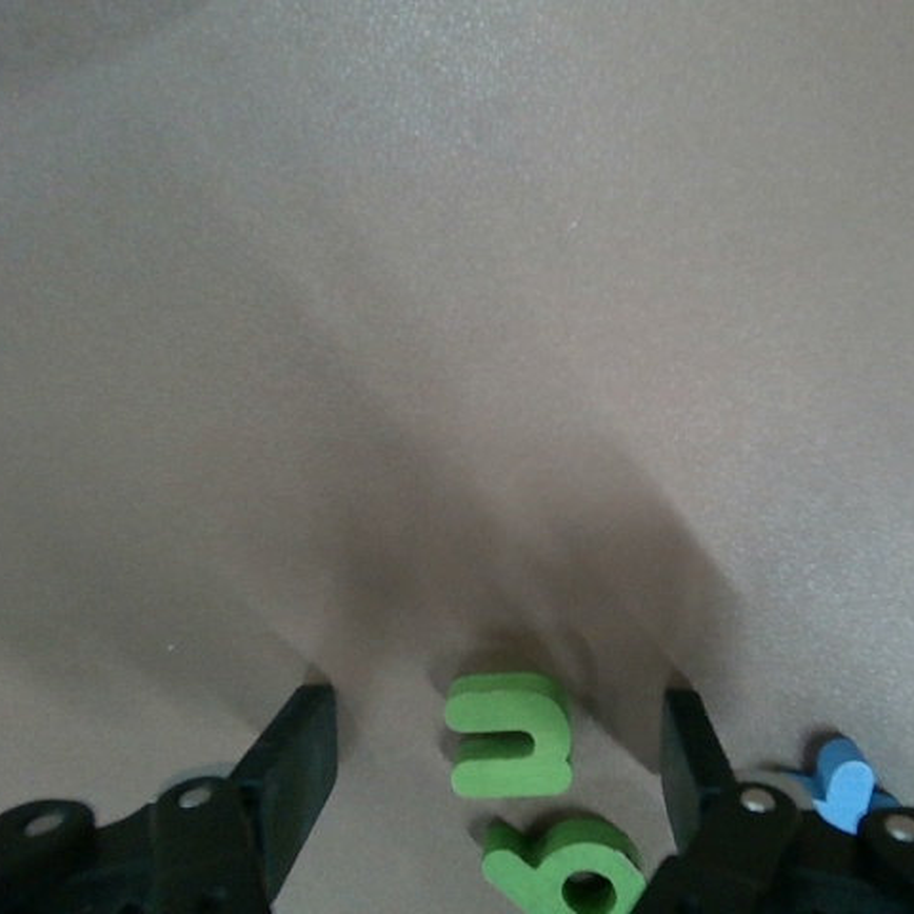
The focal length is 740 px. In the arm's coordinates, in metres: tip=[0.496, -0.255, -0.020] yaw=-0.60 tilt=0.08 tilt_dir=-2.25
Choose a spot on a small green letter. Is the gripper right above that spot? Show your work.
Small green letter: at (509, 734)
Spot straight below the gripper: (496, 744)
Error right in the image: about 0.004 m
Error up in the image: about 0.009 m
Image right, in the arm's axes = (cos(yaw), sin(yaw)) = (cos(-0.60), sin(-0.60)) = (0.825, -0.565)
Image up, in the arm's axes = (-sin(yaw), cos(yaw)) = (0.565, 0.825)
Move = error right * image right + error up * image up = 0.004 * (0.825, -0.565) + 0.009 * (0.565, 0.825) = (0.008, 0.005) m
New position = tip + move = (0.496, -0.255) + (0.008, 0.005) = (0.504, -0.250) m
Distance to move = sqrt(0.008^2 + 0.005^2) = 0.009 m
Lined up (within 0.02 m)? 0.009 < 0.02, so yes
